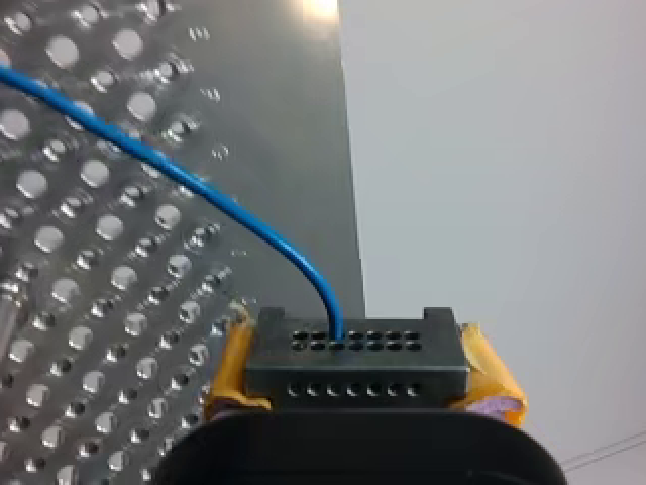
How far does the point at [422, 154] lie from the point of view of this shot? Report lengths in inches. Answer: 38.2
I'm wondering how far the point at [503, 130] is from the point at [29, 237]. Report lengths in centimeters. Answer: 89.6
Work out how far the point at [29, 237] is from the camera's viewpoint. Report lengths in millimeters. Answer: 214
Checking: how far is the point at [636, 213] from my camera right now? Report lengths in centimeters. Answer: 115.2
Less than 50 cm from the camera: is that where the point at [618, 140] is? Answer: No.
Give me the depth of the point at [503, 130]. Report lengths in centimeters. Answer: 99.5
